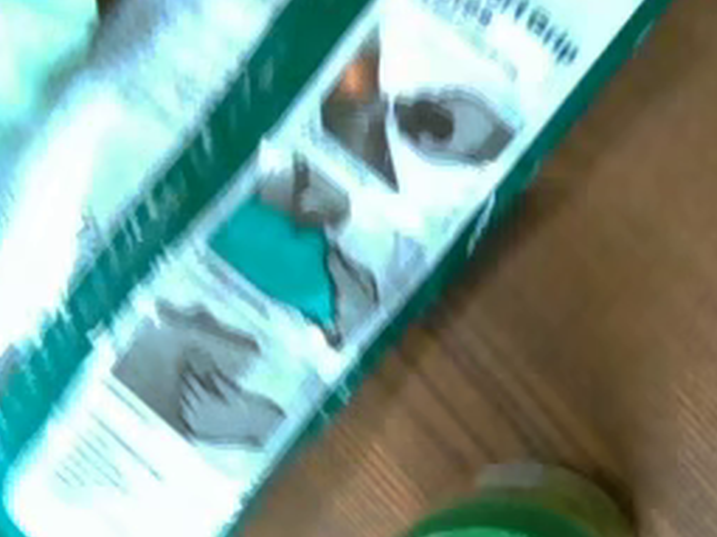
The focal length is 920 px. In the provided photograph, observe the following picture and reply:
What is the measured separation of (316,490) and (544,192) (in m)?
0.114

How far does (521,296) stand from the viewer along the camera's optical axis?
0.266 metres

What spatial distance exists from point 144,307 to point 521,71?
0.418 feet

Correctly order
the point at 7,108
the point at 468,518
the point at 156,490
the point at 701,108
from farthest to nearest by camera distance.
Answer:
the point at 7,108
the point at 156,490
the point at 701,108
the point at 468,518

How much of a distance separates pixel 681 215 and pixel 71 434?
0.627 ft

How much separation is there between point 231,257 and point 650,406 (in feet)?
0.422

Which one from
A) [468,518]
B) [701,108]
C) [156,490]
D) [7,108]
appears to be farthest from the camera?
[7,108]

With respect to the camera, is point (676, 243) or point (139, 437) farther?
point (139, 437)

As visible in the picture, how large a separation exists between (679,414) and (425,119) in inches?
4.37

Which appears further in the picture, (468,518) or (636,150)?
(636,150)

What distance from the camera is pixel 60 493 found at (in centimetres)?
28.6

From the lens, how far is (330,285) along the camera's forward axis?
0.874 feet

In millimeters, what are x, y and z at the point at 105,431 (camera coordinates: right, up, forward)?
(-73, -49, 279)

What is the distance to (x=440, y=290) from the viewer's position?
0.266 metres

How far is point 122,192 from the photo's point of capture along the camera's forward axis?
0.924ft

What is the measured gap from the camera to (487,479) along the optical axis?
0.871 feet

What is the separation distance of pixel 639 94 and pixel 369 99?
0.254 feet

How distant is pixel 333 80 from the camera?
0.880 ft

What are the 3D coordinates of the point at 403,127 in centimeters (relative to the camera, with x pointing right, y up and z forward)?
(1.4, 3.9, 26.1)

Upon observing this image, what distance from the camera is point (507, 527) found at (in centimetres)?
18.1

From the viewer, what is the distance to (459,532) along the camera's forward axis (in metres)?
0.183

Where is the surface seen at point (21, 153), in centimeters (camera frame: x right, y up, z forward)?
(-10.0, 3.4, 29.5)

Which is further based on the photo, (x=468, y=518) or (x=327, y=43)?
(x=327, y=43)
